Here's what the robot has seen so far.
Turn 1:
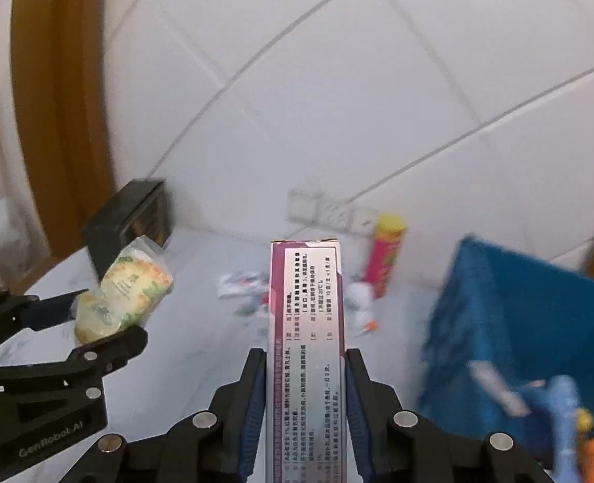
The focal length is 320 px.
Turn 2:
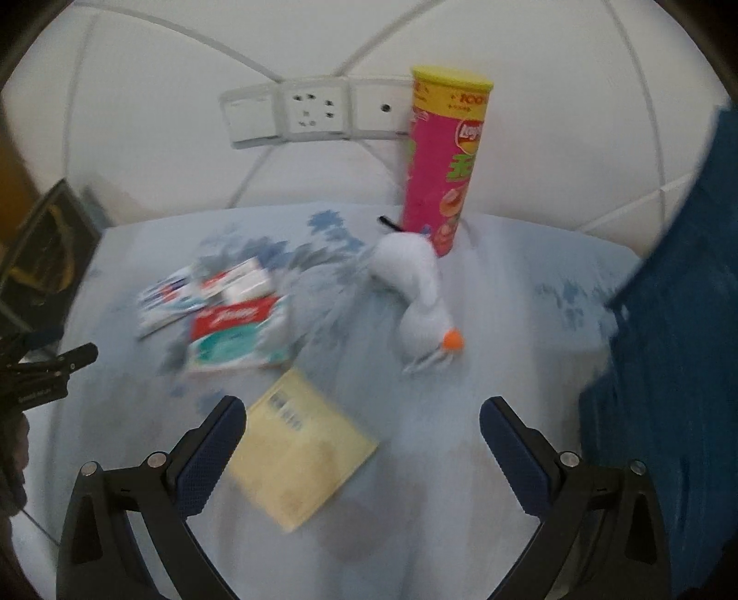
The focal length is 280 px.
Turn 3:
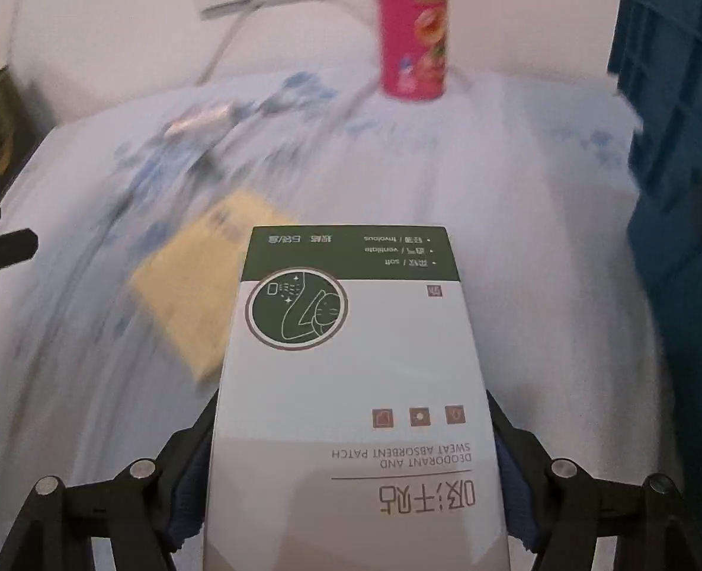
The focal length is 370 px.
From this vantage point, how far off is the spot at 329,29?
34.8 cm
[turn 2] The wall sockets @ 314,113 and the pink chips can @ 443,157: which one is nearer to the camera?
the pink chips can
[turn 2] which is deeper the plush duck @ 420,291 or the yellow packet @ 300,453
the plush duck
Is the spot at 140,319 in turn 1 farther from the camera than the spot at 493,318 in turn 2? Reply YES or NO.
NO
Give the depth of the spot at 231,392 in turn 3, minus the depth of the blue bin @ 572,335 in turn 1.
-36.5 cm
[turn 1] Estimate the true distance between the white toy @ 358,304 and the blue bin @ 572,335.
49.0 cm
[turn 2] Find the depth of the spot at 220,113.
26.6 cm
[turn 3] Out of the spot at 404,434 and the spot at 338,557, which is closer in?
the spot at 338,557
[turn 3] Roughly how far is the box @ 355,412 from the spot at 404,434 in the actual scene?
1.4 cm
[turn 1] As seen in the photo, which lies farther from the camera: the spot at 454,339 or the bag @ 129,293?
the spot at 454,339
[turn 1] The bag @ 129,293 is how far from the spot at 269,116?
65.8 cm
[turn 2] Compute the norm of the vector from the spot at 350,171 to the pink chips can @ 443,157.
17.6 cm
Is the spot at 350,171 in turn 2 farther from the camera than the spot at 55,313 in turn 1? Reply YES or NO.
YES
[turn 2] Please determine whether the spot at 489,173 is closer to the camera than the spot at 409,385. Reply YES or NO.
NO
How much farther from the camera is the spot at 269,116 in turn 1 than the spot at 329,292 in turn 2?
43.8 cm
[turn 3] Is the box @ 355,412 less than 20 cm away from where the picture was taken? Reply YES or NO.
YES
